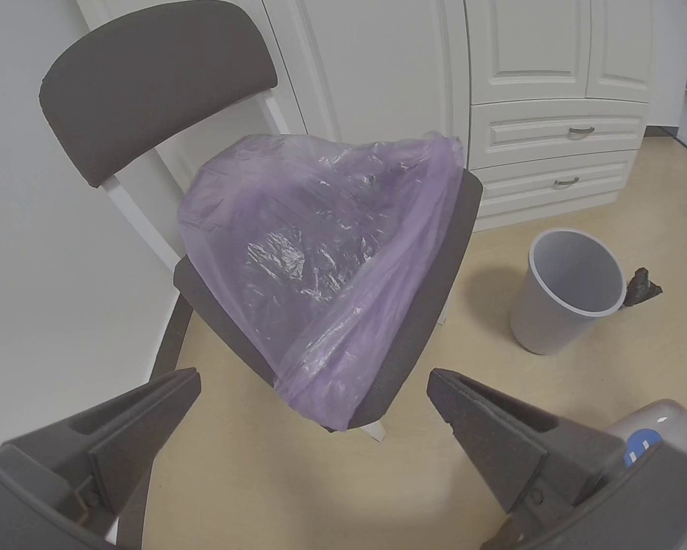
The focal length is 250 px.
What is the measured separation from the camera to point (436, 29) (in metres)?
0.363

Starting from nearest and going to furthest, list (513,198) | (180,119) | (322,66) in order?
(180,119), (322,66), (513,198)

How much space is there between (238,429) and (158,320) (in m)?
0.440

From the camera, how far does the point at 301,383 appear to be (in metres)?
0.138

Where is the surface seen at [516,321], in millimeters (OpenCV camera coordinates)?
(432, 121, 570)

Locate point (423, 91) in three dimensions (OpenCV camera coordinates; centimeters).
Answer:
(19.0, -40.3, 47.1)

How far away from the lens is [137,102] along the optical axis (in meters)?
0.222

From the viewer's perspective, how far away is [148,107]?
0.781 feet

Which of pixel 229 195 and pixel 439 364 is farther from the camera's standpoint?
pixel 439 364

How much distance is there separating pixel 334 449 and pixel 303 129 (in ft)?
2.454

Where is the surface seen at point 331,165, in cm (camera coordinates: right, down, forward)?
(-1.3, -13.2, 28.7)

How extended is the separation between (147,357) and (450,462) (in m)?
0.859

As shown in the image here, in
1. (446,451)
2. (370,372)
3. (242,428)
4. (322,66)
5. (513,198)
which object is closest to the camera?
(370,372)

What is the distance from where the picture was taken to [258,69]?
1.156 feet

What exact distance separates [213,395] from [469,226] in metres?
0.766

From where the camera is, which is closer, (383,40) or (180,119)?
(180,119)

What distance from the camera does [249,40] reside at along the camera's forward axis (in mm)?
315

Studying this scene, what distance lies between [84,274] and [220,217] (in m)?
0.609

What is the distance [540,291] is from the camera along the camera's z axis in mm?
429

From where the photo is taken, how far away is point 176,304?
31.48 inches

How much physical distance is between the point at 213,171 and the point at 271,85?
11.95 inches

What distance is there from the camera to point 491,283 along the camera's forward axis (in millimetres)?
710
